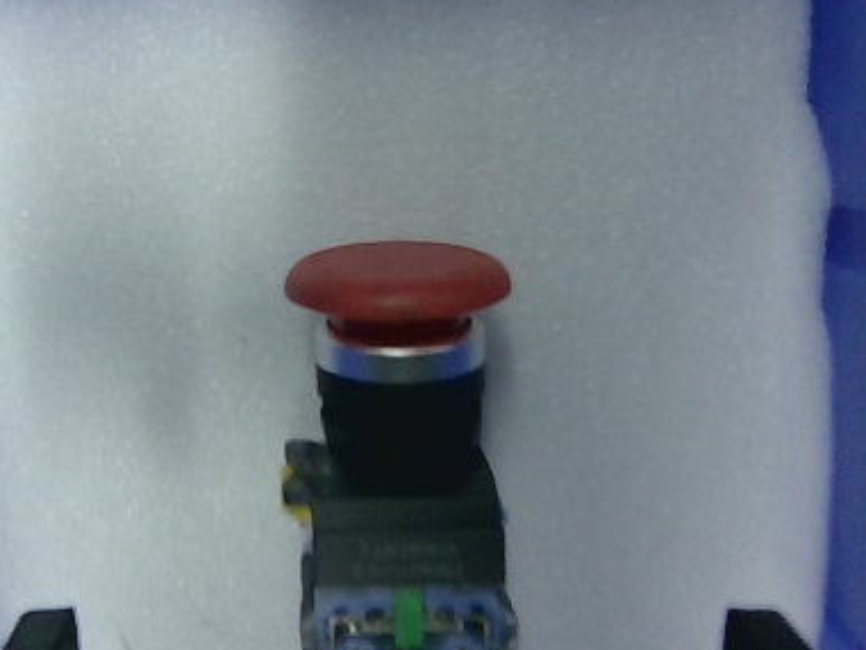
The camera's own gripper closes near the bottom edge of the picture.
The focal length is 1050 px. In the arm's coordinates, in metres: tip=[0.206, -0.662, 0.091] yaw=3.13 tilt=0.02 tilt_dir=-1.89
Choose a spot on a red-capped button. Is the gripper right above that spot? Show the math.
Red-capped button: at (398, 464)
Going straight down, the gripper lands at: (403, 584)
Gap right in the image ≈ 0.000 m
Gap up in the image ≈ 0.020 m
Image right, in the arm's axes = (cos(yaw), sin(yaw)) = (cos(3.13), sin(3.13)) = (-1.000, 0.012)
Image up, in the arm's axes = (-sin(yaw), cos(yaw)) = (-0.012, -1.000)
Move = gap right × image right + gap up × image up = 0.000 × (-1.000, 0.012) + 0.020 × (-0.012, -1.000) = (0.000, -0.020) m
New position = tip + move = (0.206, -0.662) + (0.000, -0.020) = (0.206, -0.682) m
Distance to move = √(0.000² + (-0.020)²) = 0.02000 m
Lined up (within 0.02 m)? 0.02000 ≥ 0.02, so no
